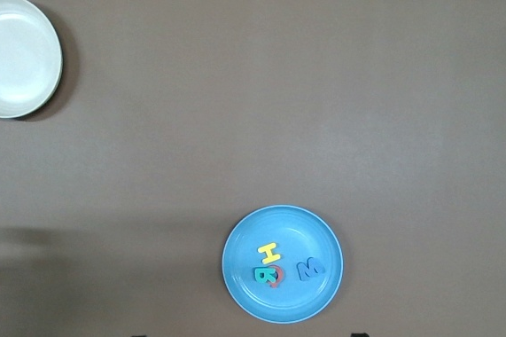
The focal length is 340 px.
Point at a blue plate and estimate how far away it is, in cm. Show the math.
Pixel: (282, 257)
Edge pixels: (222, 264), (342, 264)
Size in the image = 342 - 222 = 120 px
Actual size ≈ 19.7 cm
Distance = focal length · actual size / size in the image = 340 · 19.7 / 120 = 55.8 cm
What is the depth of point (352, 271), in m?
0.58
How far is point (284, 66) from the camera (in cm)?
55.8
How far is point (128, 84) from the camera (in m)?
0.58
